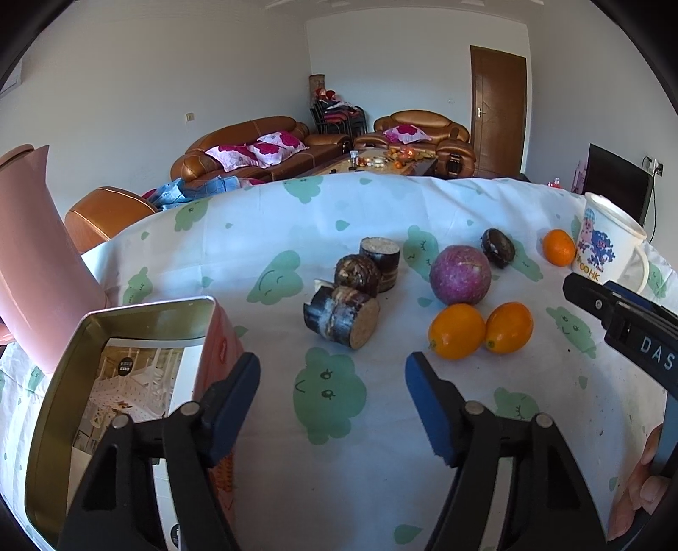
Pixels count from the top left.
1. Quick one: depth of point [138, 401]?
14 centimeters
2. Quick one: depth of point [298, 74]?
297 centimeters
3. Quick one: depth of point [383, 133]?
293 centimeters
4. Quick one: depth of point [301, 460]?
12 centimeters
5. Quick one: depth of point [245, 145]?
220 centimeters
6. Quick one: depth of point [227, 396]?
8 centimeters
